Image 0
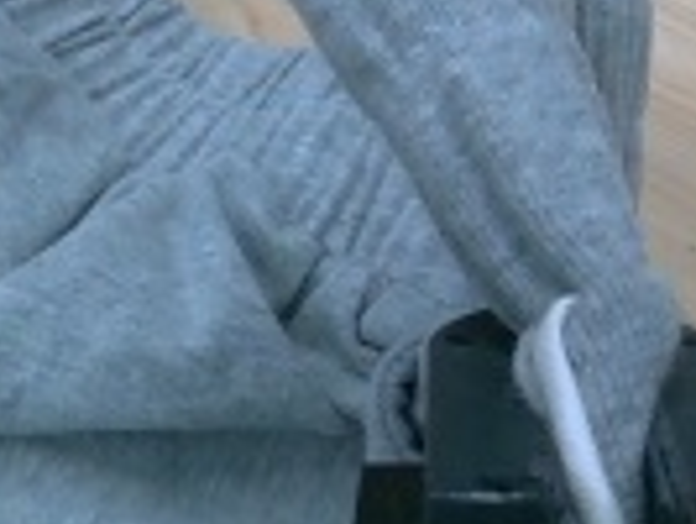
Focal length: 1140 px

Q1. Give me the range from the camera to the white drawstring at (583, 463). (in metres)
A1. Roughly 0.086 m.

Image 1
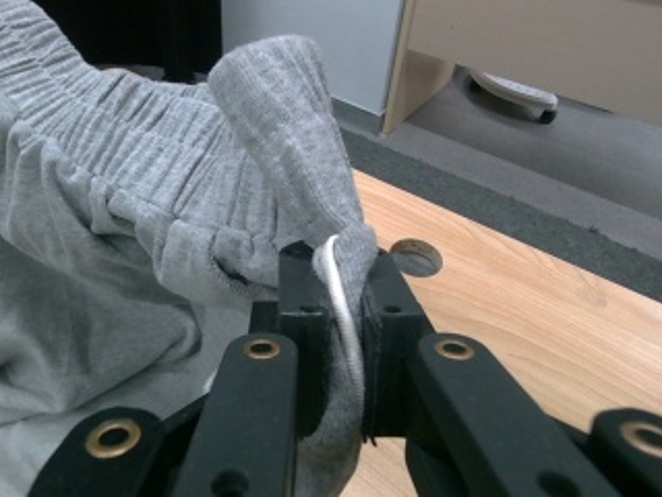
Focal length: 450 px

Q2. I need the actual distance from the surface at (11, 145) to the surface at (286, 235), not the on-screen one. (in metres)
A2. Close to 0.140 m.

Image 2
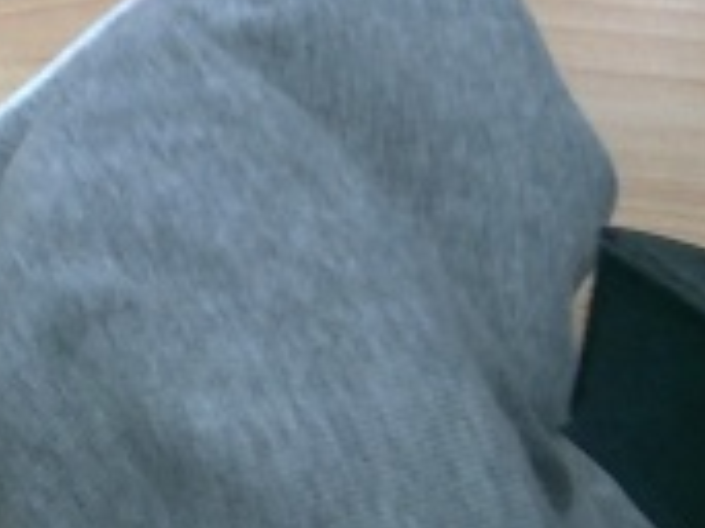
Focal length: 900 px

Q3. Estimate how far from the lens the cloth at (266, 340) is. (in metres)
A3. Estimated at 0.091 m.

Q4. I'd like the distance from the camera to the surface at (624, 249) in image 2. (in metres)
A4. It's about 0.094 m away.

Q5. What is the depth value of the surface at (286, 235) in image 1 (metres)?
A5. The surface at (286, 235) in image 1 sits about 0.126 m away.

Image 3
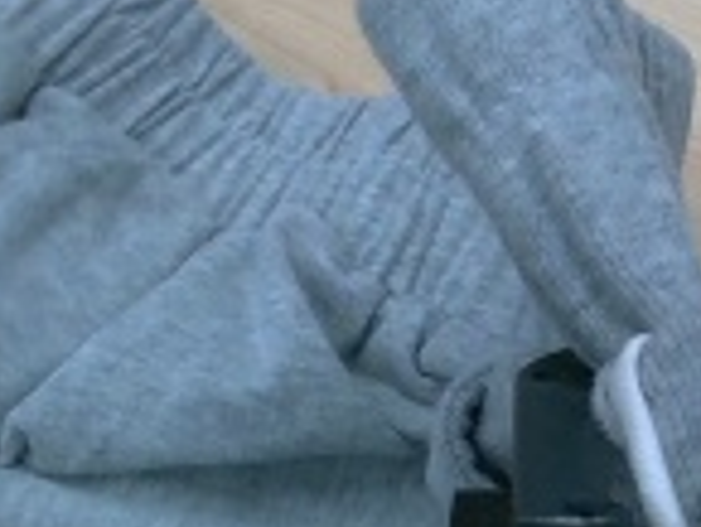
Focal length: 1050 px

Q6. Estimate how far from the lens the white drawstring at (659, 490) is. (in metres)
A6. 0.084 m from the camera.

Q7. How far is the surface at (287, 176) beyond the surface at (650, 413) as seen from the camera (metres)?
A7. Something like 0.141 m.

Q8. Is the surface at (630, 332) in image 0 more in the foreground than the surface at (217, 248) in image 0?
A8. Yes

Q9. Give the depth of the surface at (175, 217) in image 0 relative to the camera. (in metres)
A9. The surface at (175, 217) in image 0 sits about 0.200 m away.

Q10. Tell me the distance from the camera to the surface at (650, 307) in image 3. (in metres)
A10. Somewhere near 0.093 m.

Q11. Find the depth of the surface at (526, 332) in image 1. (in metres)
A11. It's about 0.384 m away.

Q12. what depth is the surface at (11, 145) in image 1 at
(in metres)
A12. I'd estimate 0.179 m.

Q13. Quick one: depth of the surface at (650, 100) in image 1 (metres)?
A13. 1.228 m, roughly.

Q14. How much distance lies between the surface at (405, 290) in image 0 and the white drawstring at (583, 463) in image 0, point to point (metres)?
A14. roughly 0.096 m

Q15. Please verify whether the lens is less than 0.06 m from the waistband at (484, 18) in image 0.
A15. No

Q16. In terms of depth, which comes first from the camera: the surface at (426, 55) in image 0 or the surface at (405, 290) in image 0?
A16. The surface at (426, 55) in image 0 is closer.

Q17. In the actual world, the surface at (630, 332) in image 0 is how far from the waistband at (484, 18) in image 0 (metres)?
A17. Estimated: 0.033 m.

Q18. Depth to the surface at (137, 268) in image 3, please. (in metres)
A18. Somewhere near 0.210 m.

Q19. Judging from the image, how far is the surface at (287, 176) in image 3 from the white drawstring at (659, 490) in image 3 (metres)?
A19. They're about 0.155 m apart.

